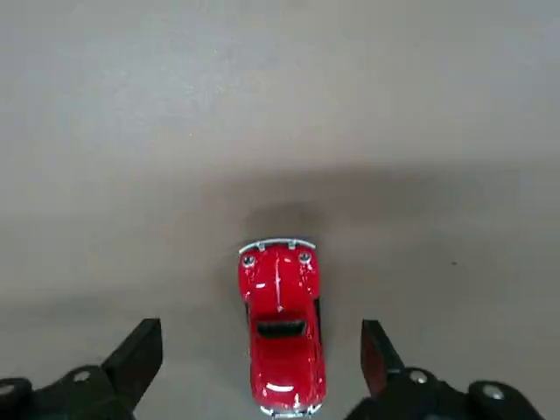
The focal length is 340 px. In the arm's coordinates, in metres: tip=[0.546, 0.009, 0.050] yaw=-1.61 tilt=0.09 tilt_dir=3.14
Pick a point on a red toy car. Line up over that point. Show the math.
Red toy car: at (280, 324)
Spot straight below the gripper: (266, 301)
Offset right in the image ≈ 0.007 m
Offset up in the image ≈ -0.011 m
Image right, in the arm's axes = (cos(yaw), sin(yaw)) = (cos(-1.61), sin(-1.61)) = (-0.039, -0.999)
Image up, in the arm's axes = (-sin(yaw), cos(yaw)) = (0.999, -0.039)
Move = offset right · image right + offset up · image up = 0.007 · (-0.039, -0.999) + (-0.011) · (0.999, -0.039) = (-0.011, -0.007) m
Goal = tip + move = (0.546, 0.009) + (-0.011, -0.007) = (0.535, 0.002) m
Length of the move = √((-0.011)² + (-0.007)²) = 0.013 m
Lined up before the move (within 0.02 m)? 0.013 < 0.02, so yes
